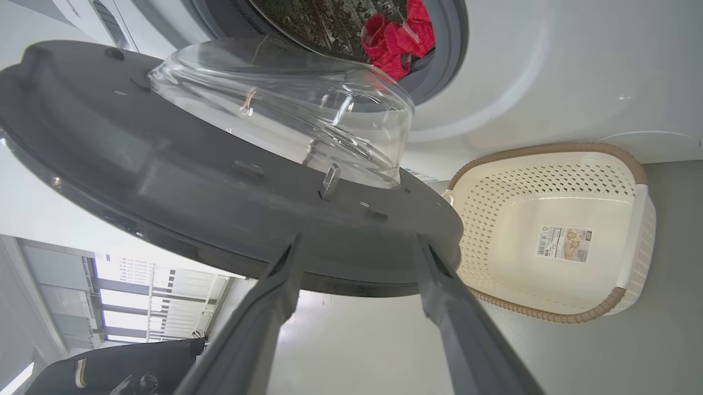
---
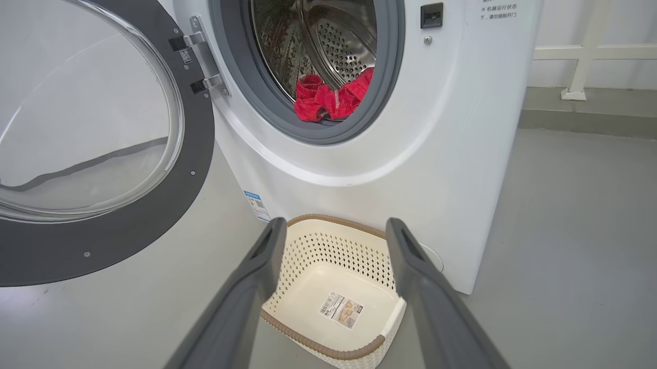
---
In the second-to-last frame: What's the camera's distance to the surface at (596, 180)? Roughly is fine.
39cm.
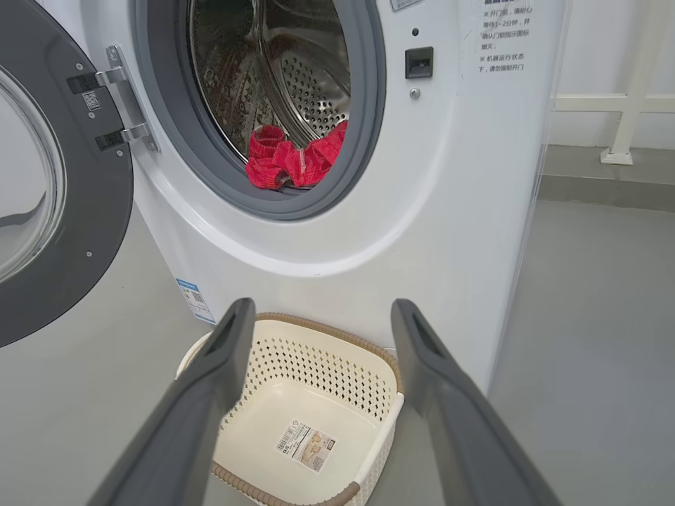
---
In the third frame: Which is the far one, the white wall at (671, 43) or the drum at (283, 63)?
The white wall.
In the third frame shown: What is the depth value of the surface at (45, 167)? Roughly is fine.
40cm.
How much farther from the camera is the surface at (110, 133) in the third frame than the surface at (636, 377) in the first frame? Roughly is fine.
12cm.
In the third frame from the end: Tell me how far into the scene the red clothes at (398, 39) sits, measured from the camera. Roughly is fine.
39cm.
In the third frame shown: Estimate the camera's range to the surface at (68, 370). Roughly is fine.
70cm.
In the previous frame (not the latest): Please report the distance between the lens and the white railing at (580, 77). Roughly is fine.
81cm.
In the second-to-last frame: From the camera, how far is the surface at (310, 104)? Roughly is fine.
50cm.
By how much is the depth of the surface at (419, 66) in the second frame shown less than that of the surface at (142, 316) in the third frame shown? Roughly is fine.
52cm.
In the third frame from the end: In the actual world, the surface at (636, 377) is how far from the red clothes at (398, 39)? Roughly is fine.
56cm.
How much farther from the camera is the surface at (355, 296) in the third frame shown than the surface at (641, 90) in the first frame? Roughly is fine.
22cm.
